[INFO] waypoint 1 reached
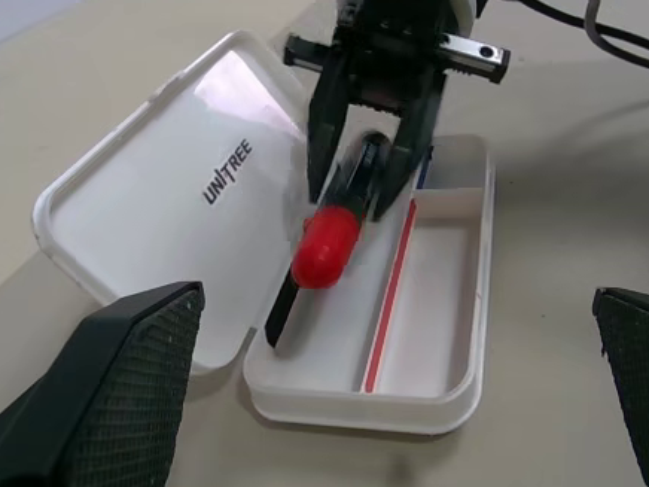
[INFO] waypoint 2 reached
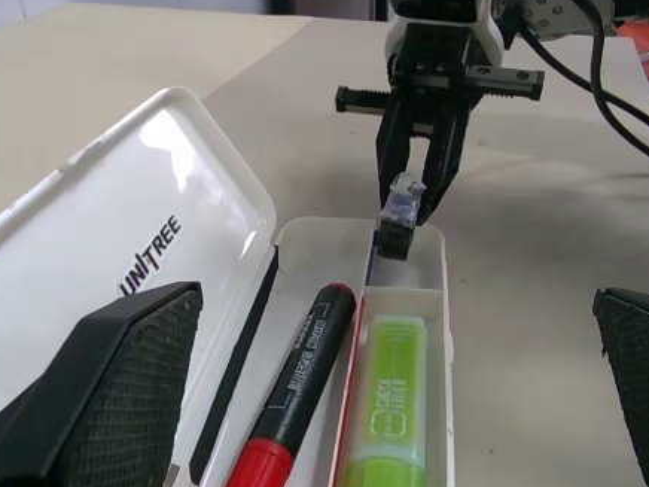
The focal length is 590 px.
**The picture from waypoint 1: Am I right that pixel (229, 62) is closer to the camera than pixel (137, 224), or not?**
no

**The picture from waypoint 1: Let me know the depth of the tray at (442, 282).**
The depth is 10.0 inches.

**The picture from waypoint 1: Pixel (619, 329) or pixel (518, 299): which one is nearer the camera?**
Pixel (619, 329) is closer.

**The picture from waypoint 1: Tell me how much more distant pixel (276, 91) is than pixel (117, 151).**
Pixel (276, 91) is farther by 3.3 inches.

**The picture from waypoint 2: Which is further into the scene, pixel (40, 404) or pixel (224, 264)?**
Pixel (224, 264) lies farther out.

